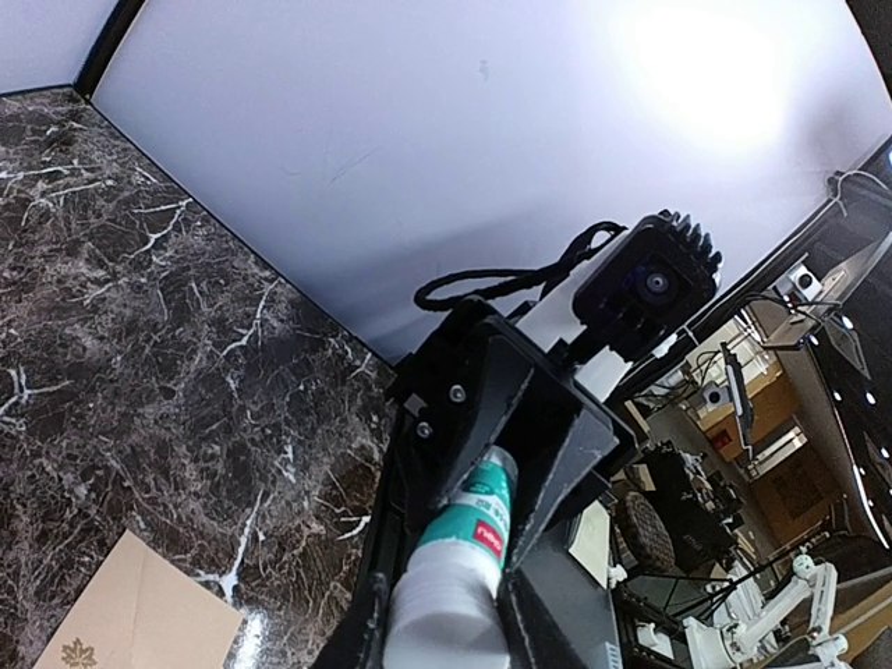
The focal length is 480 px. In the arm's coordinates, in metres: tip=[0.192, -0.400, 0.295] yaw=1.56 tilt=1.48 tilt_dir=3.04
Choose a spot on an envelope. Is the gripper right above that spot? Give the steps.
Envelope: at (141, 616)
Spot straight below the gripper: (445, 589)
Error right in the image ~ -0.018 m
Error up in the image ~ 0.058 m (measured in the arm's xy plane; from this camera angle, the point appears below the landing spot)
Image right, in the arm's axes = (cos(yaw), sin(yaw)) = (cos(1.56), sin(1.56)) = (0.011, 1.000)
Image up, in the arm's axes = (-sin(yaw), cos(yaw)) = (-1.000, 0.011)
Move = error right * image right + error up * image up = -0.018 * (0.011, 1.000) + 0.058 * (-1.000, 0.011) = (-0.058, -0.017) m
New position = tip + move = (0.192, -0.400) + (-0.058, -0.017) = (0.134, -0.417) m
Distance to move = sqrt((-0.058)**2 + (-0.017)**2) = 0.060 m
Lined up (within 0.02 m)? 0.060 >= 0.02, so no
